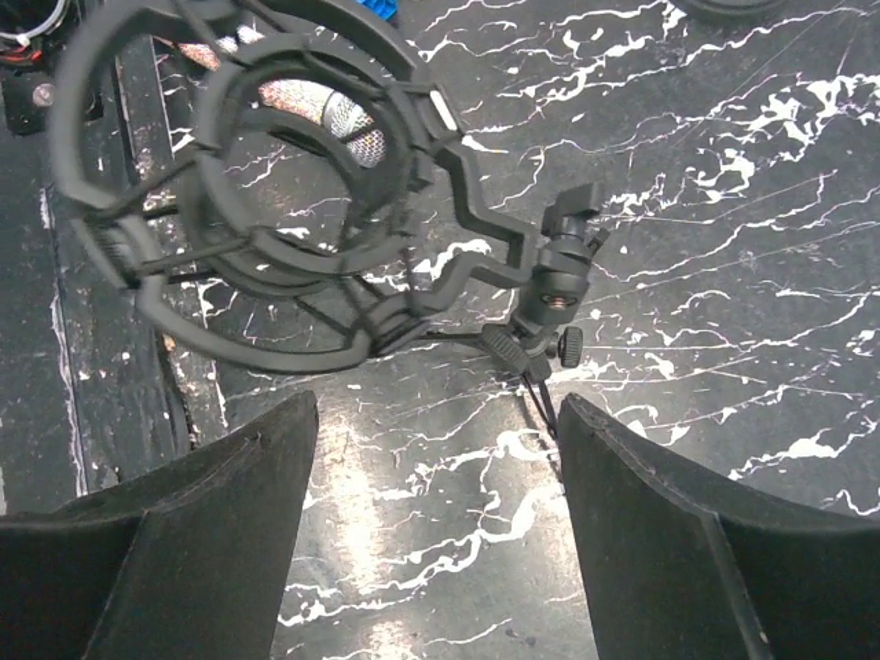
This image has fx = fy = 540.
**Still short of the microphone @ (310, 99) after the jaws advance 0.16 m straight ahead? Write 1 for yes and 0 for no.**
1

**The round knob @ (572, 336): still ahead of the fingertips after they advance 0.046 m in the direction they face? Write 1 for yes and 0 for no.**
1

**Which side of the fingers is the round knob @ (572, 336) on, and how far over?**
0.067 m right.

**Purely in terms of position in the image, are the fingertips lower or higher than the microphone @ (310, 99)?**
Lower.

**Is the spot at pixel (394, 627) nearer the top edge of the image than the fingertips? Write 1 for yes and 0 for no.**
0.

